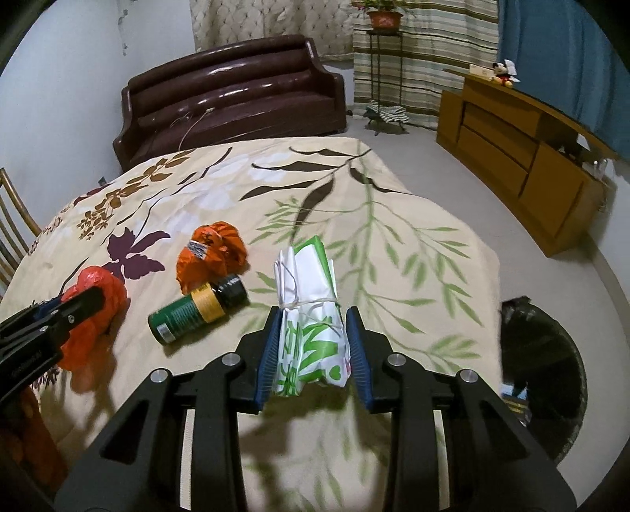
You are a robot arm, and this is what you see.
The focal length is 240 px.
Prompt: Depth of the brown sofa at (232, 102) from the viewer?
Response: 172.8 cm

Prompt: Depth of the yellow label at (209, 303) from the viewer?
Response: 13.6 cm

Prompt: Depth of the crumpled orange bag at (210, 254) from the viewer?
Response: 14.8 cm

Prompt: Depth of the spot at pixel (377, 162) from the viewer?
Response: 35.4 cm

